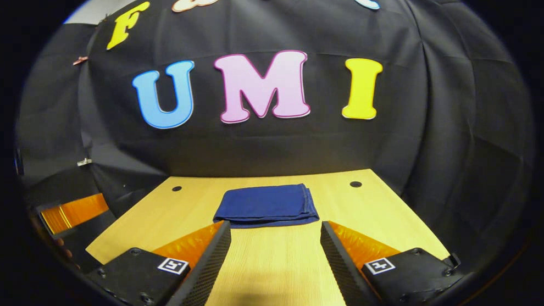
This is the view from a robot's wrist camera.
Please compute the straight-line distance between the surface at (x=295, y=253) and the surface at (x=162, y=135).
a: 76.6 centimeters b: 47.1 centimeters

a

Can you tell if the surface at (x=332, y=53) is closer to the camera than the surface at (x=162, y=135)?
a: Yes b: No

a

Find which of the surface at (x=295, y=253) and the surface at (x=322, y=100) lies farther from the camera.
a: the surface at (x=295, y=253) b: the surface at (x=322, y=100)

b

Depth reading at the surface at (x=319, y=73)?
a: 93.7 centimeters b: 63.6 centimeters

b

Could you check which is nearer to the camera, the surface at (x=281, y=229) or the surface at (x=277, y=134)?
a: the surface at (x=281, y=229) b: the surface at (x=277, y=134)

a

